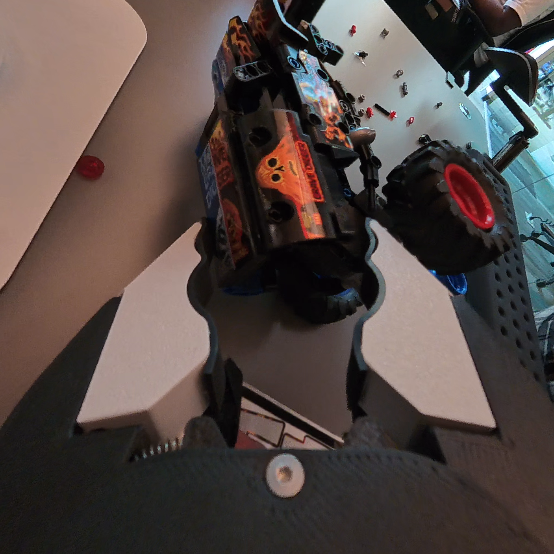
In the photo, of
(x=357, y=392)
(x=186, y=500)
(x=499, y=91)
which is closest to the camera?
(x=186, y=500)

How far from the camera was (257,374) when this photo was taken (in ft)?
0.559

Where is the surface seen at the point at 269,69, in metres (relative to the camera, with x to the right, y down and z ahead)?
(-0.003, -0.093, 0.134)

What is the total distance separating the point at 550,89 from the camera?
12.233ft

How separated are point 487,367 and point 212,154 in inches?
5.16

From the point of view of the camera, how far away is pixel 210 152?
0.146m

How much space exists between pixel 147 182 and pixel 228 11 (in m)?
0.205

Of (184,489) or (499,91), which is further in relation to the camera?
(499,91)

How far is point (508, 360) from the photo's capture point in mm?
72

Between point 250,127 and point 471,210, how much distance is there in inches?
3.85

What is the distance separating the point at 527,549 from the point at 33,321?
0.507 ft

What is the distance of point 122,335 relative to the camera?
3.16 inches

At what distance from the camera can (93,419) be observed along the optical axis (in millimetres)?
64

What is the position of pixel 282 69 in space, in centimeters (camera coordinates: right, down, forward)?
(0.2, -9.3, 13.4)

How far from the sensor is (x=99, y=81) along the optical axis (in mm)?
172

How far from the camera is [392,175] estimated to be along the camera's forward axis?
136mm

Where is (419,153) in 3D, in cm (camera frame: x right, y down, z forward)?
(6.0, -5.3, 12.8)

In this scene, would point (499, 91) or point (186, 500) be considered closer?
point (186, 500)

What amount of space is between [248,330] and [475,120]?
2.082ft

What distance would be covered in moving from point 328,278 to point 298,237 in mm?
51

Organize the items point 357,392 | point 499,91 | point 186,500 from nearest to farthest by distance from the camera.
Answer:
point 186,500 < point 357,392 < point 499,91

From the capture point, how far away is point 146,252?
0.160m
